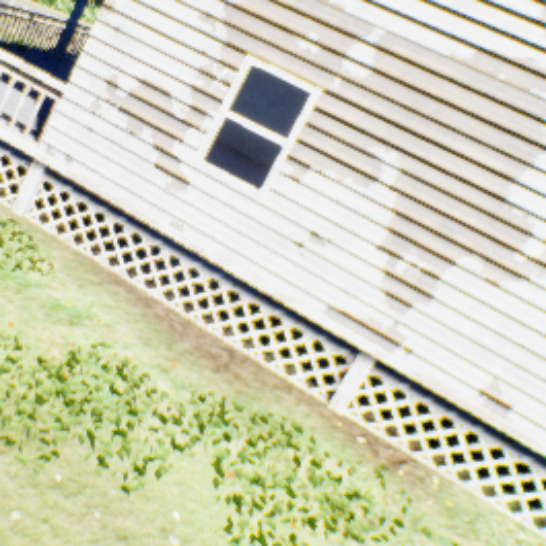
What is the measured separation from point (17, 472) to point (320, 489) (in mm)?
3308

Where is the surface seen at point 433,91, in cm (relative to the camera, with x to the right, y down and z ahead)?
(182, -216, 805)

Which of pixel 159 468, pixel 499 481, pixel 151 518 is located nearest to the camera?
pixel 151 518

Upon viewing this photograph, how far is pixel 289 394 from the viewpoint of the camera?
8836 millimetres

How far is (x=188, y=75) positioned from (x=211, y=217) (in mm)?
1892

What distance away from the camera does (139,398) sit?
684cm

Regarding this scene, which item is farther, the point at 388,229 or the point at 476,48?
the point at 388,229

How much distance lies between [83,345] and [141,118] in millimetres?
3177

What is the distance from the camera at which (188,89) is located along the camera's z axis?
8337 millimetres

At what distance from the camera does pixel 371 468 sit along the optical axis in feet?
27.4

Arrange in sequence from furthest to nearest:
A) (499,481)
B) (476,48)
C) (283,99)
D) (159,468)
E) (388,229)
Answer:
1. (283,99)
2. (499,481)
3. (388,229)
4. (476,48)
5. (159,468)

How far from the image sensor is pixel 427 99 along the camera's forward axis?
318 inches

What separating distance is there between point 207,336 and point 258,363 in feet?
2.44

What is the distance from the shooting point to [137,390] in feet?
22.8

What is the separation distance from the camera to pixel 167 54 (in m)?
8.26

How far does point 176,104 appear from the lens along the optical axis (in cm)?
840

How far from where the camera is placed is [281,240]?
869cm

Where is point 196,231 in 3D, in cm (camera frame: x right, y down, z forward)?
(-104, -56, 880)

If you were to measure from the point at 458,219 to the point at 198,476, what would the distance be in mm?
4254

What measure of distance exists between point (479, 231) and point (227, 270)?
301cm

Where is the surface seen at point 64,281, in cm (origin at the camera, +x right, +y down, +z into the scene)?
(-262, 12, 811)

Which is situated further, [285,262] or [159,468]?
[285,262]
